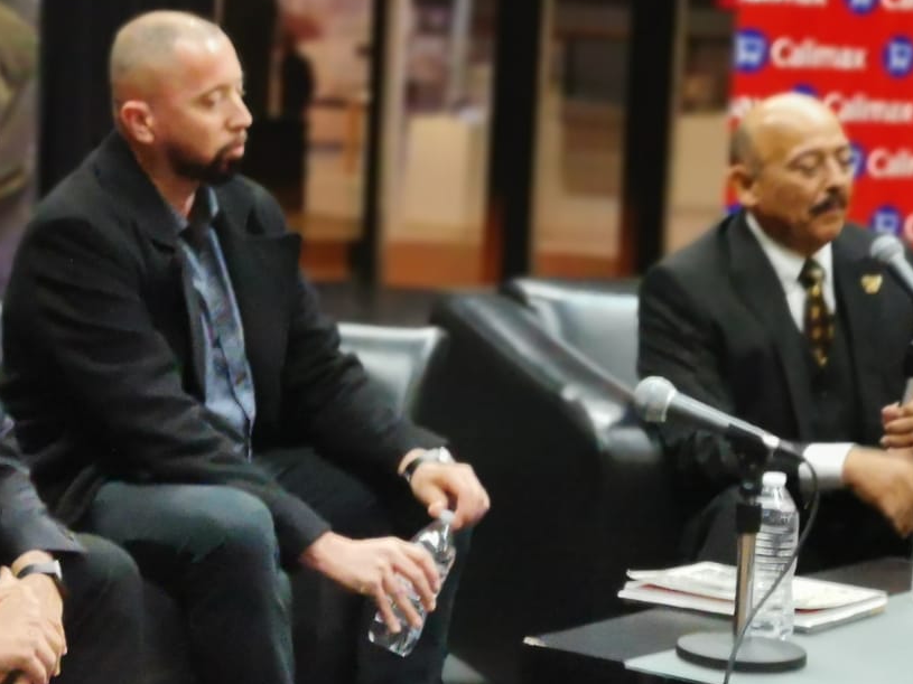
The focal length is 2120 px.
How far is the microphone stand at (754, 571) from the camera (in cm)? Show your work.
Edge pixels: (764, 472), (762, 672)
Physical size across the line of sight ≈ 24.3 cm
Size in the image = sqrt((764 - 762)^2 + (672 - 472)^2) = 200 px
Distance from the camera = focal length * physical size / size in the image = 2120 * 24.3 / 200 = 257.6 cm
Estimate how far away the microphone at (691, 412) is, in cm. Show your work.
Edge pixels: (638, 382), (796, 463)
Physical size across the line of sight ≈ 21.6 cm
Size in the image = sqrt((796 - 638)^2 + (463 - 382)^2) = 178 px
Distance from the camera = focal length * physical size / size in the image = 2120 * 21.6 / 178 = 257.3 cm
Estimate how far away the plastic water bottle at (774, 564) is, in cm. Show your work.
Edge pixels: (780, 472), (770, 637)
Physical size across the line of sight ≈ 21.8 cm
Size in the image = sqrt((780 - 770)^2 + (637 - 472)^2) = 165 px
Distance from the camera = focal length * physical size / size in the image = 2120 * 21.8 / 165 = 280.1 cm
